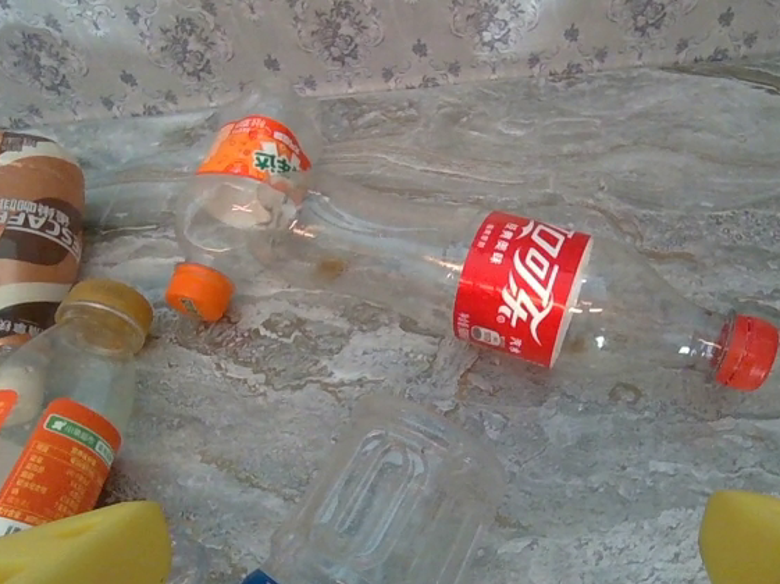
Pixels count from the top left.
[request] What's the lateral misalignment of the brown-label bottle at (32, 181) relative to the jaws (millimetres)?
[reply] left: 217 mm
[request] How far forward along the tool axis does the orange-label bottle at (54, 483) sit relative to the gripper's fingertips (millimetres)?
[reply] 85 mm
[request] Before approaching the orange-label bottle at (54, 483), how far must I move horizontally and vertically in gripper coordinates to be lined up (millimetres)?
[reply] left: 139 mm; down: 68 mm
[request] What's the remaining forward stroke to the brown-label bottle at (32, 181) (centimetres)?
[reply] 22.9 cm
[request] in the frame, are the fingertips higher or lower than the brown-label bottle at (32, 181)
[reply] lower
